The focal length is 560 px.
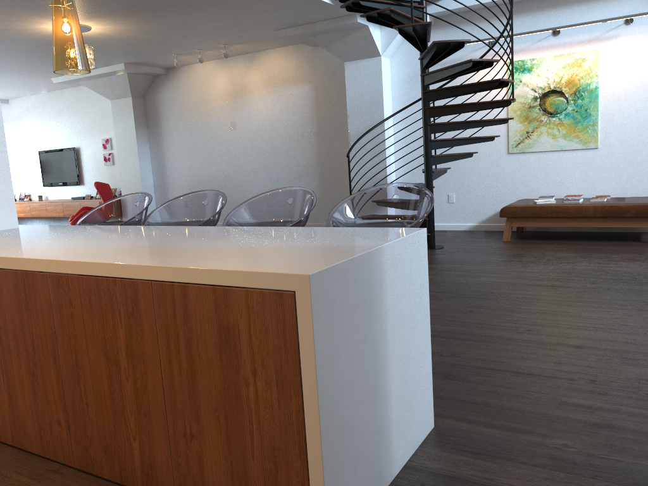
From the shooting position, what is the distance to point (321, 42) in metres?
8.11

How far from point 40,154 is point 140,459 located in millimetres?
12477

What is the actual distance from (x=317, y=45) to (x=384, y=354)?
25.2 ft

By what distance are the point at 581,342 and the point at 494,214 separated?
15.6ft

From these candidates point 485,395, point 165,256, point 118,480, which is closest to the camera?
point 165,256

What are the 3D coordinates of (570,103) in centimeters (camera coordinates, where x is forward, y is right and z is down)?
(713, 313, -177)

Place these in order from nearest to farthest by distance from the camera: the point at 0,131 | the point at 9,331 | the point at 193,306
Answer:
the point at 193,306 → the point at 9,331 → the point at 0,131

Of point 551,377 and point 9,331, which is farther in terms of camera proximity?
point 551,377

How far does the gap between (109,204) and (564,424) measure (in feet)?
10.1

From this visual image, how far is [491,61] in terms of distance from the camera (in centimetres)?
570

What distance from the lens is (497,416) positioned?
8.05ft

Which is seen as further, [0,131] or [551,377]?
[0,131]

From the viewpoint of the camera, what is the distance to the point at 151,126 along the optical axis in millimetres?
10930

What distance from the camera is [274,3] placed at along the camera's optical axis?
6582 millimetres

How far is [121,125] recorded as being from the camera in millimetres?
10911

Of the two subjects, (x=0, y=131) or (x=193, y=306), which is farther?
(x=0, y=131)

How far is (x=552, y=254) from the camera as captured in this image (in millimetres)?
5924

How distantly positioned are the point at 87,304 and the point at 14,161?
43.7ft

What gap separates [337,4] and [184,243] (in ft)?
18.1

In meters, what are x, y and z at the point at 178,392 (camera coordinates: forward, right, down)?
(1.86, -0.48, 0.49)

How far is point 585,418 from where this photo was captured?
2387 mm

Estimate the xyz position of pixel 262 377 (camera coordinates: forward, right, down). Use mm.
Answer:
(1660, -183, 398)

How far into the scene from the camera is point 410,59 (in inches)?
319
